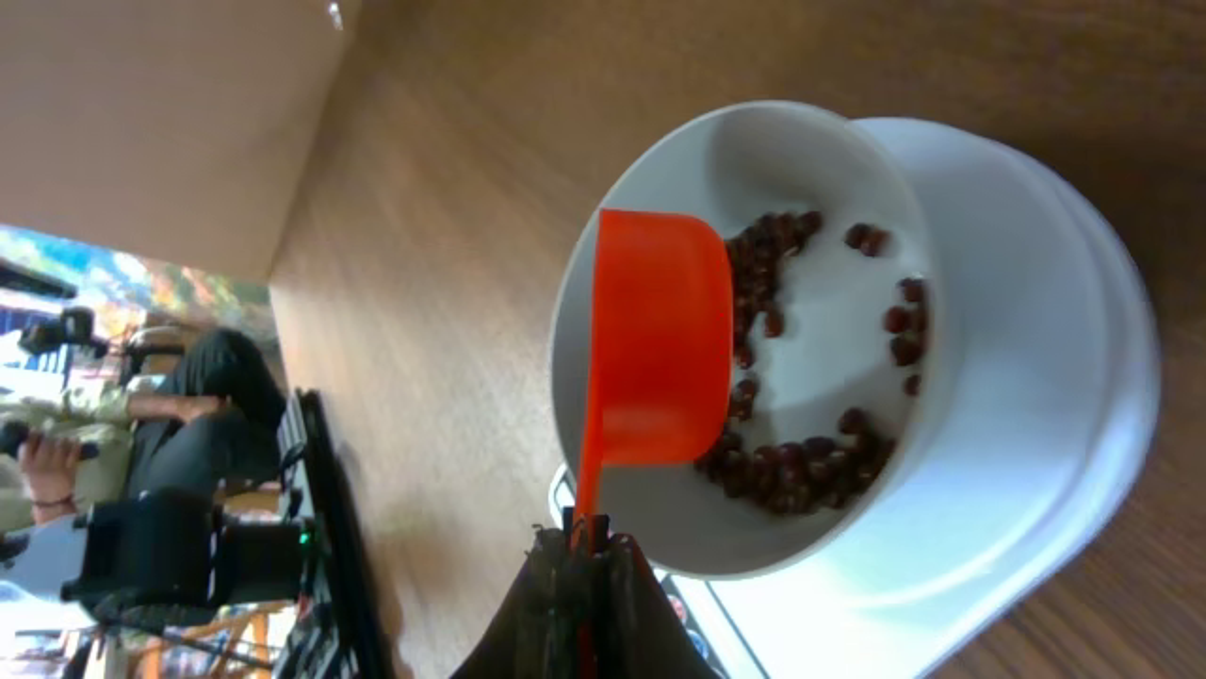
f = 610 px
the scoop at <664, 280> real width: 25 millimeters
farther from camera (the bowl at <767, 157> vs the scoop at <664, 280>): The bowl
